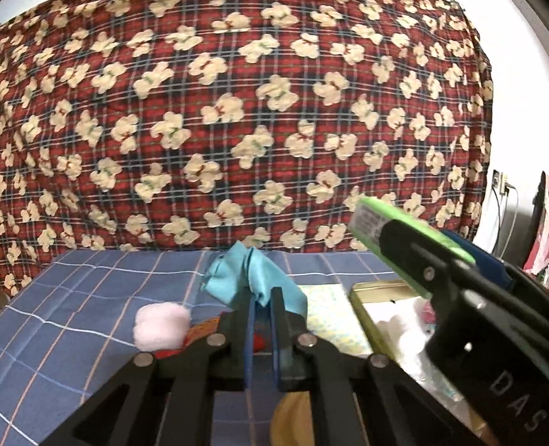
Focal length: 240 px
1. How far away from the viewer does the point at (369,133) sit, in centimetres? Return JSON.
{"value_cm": 45.7}
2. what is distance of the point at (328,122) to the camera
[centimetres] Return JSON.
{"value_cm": 43.0}
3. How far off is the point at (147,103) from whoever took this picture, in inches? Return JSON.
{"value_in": 13.7}
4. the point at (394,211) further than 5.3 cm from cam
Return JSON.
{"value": true}
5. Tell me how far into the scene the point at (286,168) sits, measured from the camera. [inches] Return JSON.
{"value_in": 17.7}
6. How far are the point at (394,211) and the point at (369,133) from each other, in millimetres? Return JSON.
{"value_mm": 419}
